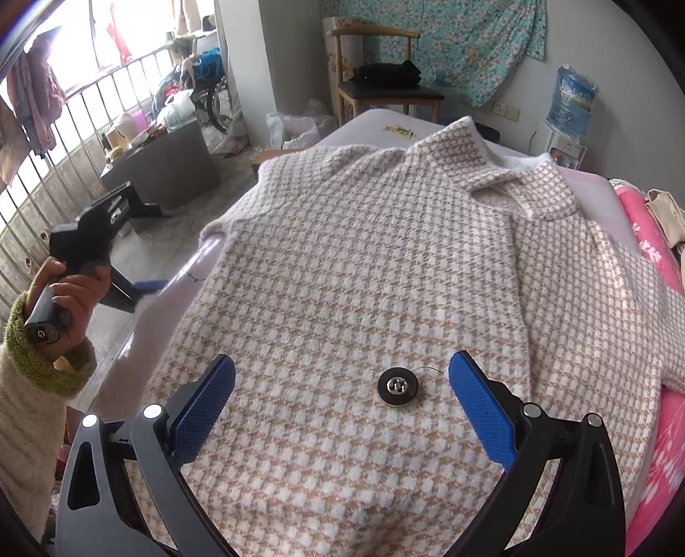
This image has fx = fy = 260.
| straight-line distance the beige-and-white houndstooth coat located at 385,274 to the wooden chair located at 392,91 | 98 cm |
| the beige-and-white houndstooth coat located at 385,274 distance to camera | 21 cm |
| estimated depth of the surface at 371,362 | 17 cm |
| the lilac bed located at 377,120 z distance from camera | 44 cm |
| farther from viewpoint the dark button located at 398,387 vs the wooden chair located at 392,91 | The wooden chair |
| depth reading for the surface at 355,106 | 83 cm |
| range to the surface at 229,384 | 10 cm |
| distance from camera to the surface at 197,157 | 102 cm |
